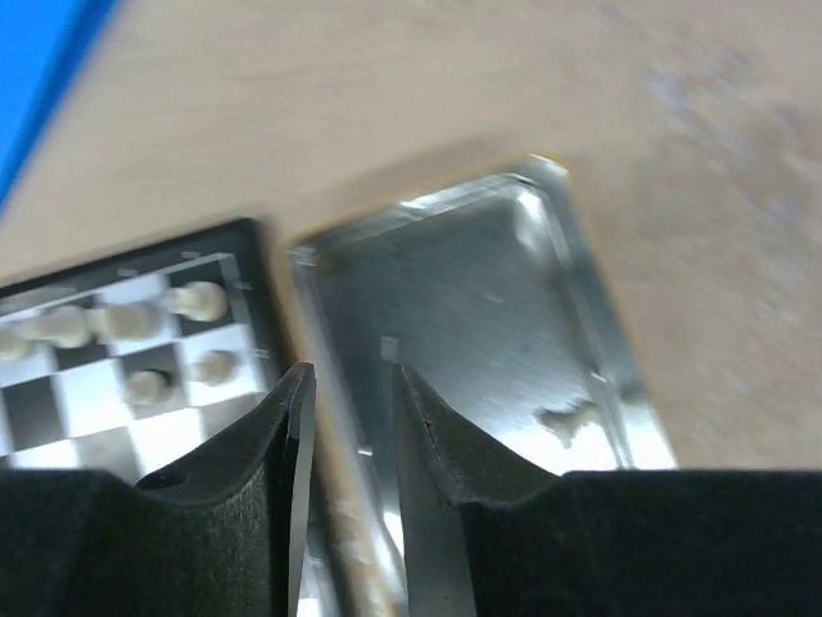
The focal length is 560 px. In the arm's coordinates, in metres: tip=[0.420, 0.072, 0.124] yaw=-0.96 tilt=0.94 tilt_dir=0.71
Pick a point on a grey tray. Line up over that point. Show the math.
Grey tray: pixel (448, 286)
Going straight down, the gripper lands at: (388, 358)
Gap right in the image ~ 0.028 m
Gap up in the image ~ 0.033 m
Image right, in the arm's axes = (cos(yaw), sin(yaw)) = (cos(-0.96), sin(-0.96)) = (0.574, -0.819)
Image up, in the arm's axes = (-sin(yaw), cos(yaw)) = (0.819, 0.574)
Move = gap right * image right + gap up * image up = 0.028 * (0.574, -0.819) + 0.033 * (0.819, 0.574) = (0.043, -0.004) m
Target = tip + move = (0.420, 0.072) + (0.043, -0.004) = (0.463, 0.068) m
Length of the move = sqrt(0.043**2 + (-0.004)**2) = 0.043 m
Lined up before the move (within 0.02 m)? 0.043 >= 0.02, so no
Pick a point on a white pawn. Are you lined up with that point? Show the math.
White pawn: pixel (194, 301)
Going straight down, the gripper lands at: (388, 358)
Gap right in the image ~ -0.083 m
Gap up in the image ~ 0.025 m
Image right, in the arm's axes = (cos(yaw), sin(yaw)) = (cos(-0.96), sin(-0.96)) = (0.574, -0.819)
Image up, in the arm's axes = (-sin(yaw), cos(yaw)) = (0.819, 0.574)
Move = gap right * image right + gap up * image up = -0.083 * (0.574, -0.819) + 0.025 * (0.819, 0.574) = (-0.027, 0.082) m
Target = tip + move = (0.420, 0.072) + (-0.027, 0.082) = (0.393, 0.154) m
Length of the move = sqrt((-0.027)**2 + 0.082**2) = 0.086 m
Lined up (within 0.02 m)? 0.086 >= 0.02, so no
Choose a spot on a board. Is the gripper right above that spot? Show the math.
Board: pixel (36, 414)
Going straight down, the gripper lands at: (388, 358)
Gap right in the image ~ -0.165 m
Gap up in the image ~ -0.026 m
Image right, in the arm's axes = (cos(yaw), sin(yaw)) = (cos(-0.96), sin(-0.96)) = (0.574, -0.819)
Image up, in the arm's axes = (-sin(yaw), cos(yaw)) = (0.819, 0.574)
Move = gap right * image right + gap up * image up = -0.165 * (0.574, -0.819) + (-0.026) * (0.819, 0.574) = (-0.116, 0.120) m
Target = tip + move = (0.420, 0.072) + (-0.116, 0.120) = (0.304, 0.192) m
Length of the move = sqrt((-0.116)**2 + 0.120**2) = 0.167 m
Lined up (within 0.02 m)? 0.167 >= 0.02, so no
